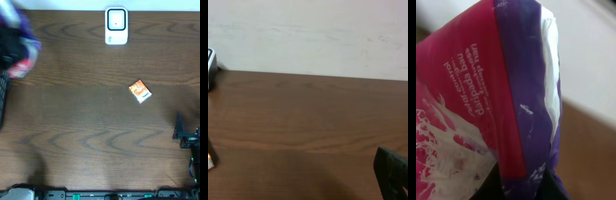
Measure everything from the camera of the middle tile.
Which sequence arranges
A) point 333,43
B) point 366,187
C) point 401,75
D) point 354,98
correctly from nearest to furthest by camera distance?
point 366,187
point 354,98
point 333,43
point 401,75

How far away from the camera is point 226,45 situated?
0.531 m

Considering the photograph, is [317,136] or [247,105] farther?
[247,105]

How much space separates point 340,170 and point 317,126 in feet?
0.362

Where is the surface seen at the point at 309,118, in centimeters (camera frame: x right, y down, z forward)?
(0.2, 4.0, 40.9)

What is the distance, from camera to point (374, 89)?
58.1 centimetres

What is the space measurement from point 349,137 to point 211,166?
0.258m

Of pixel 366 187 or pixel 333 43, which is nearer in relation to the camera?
pixel 366 187

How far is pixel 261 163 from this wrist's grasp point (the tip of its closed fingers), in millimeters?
211

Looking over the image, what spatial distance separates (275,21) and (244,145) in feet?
1.226

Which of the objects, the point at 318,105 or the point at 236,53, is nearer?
the point at 318,105

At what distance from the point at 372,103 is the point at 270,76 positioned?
304 millimetres

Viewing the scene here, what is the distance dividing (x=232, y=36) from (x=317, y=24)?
0.849ft

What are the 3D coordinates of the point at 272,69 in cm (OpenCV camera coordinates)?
(-12.0, -10.3, 59.2)

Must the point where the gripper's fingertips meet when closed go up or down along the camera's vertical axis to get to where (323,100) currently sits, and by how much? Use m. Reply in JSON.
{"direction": "up", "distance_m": 0.032}

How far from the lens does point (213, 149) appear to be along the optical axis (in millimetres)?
291

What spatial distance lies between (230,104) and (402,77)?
0.574 metres

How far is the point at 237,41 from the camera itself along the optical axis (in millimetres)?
530

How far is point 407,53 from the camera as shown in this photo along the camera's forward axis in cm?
62.5

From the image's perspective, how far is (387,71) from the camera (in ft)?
2.131

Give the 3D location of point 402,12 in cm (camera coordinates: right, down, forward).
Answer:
(26.7, -24.9, 55.6)

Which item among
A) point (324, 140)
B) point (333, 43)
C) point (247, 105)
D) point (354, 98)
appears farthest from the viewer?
point (333, 43)

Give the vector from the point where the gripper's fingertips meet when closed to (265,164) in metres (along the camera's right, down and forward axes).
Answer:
(-0.055, 0.070, 0.190)

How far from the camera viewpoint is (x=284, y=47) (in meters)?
0.560

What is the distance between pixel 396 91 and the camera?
593mm

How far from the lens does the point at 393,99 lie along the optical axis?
0.542 metres

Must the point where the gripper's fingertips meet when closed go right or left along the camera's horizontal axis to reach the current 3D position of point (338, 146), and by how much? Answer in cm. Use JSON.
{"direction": "right", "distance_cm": 6.9}
